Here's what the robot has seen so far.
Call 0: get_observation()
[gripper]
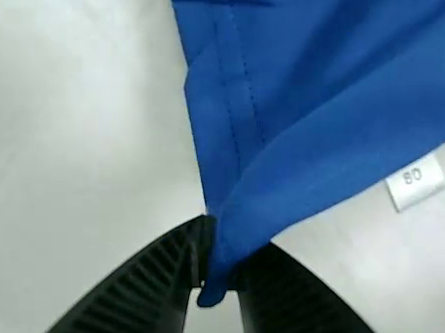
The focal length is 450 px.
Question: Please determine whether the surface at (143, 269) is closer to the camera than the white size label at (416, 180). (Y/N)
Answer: Y.

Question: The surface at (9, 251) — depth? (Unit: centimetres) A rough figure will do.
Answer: 23

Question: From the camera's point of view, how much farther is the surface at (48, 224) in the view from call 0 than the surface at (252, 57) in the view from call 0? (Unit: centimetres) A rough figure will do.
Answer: 6

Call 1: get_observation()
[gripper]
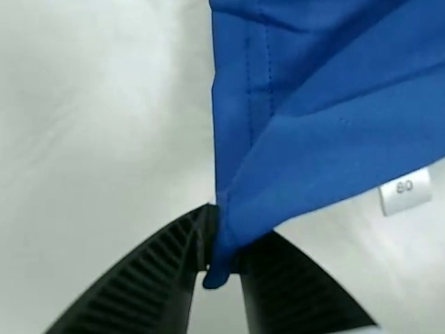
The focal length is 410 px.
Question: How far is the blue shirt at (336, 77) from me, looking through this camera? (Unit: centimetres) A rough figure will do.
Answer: 15

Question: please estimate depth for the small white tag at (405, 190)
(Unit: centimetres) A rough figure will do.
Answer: 17

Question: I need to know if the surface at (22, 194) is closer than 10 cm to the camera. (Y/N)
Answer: N.

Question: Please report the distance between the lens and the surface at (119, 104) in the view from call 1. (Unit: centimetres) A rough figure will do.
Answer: 20

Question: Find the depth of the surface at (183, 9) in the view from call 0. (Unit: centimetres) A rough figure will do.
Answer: 16

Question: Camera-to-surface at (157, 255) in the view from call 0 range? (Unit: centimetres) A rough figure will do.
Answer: 11

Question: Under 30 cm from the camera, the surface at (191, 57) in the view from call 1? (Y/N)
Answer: Y.

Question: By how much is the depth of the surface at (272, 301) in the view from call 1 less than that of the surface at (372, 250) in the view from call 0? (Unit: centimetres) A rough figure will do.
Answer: 9

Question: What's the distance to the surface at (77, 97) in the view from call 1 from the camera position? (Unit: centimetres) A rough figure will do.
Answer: 20

